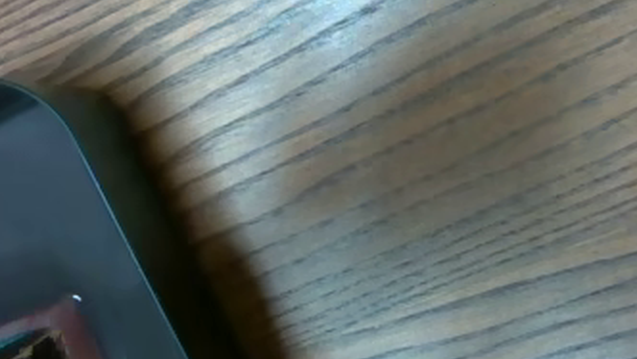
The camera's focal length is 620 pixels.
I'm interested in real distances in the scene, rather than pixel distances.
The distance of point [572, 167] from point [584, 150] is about 0.6 centimeters.
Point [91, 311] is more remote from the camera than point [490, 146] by 3.2 centimeters.
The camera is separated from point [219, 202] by 20.3 centimeters.
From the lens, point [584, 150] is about 18.1 centimeters away.
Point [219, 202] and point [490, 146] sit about 8.7 centimeters from each other.
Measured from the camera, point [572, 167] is 18.3 centimeters away.
